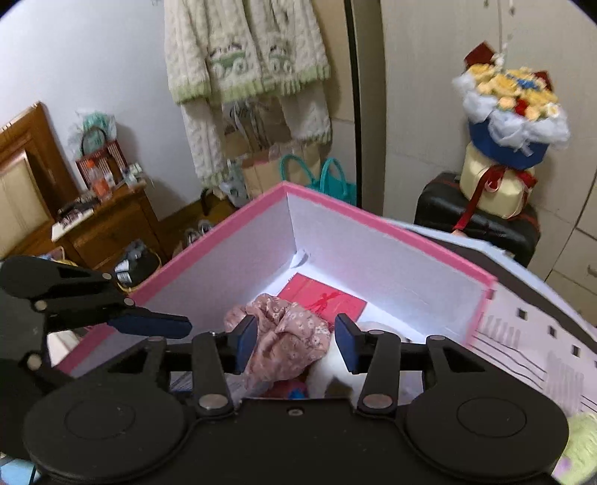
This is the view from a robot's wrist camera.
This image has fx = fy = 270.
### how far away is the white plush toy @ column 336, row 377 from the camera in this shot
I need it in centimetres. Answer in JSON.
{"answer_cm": 17.4}

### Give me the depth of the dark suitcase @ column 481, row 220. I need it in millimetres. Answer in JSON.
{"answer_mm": 553}

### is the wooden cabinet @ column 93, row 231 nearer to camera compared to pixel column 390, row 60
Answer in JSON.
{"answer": false}

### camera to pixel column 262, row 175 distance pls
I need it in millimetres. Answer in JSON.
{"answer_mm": 1021}

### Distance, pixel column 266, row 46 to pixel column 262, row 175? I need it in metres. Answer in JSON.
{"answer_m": 0.491}

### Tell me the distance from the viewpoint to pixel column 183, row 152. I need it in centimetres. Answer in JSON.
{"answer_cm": 135.9}

